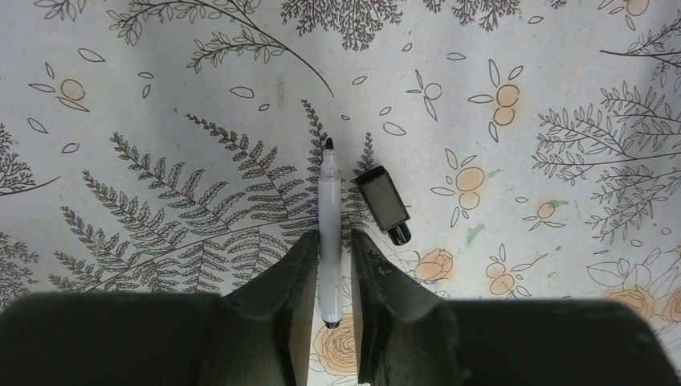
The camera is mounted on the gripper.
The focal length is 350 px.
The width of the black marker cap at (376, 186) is 0.5 inches.
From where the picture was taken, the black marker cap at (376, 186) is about 5.5 inches away.
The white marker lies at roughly 5.4 inches from the camera.
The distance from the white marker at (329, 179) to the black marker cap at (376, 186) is 0.8 inches.
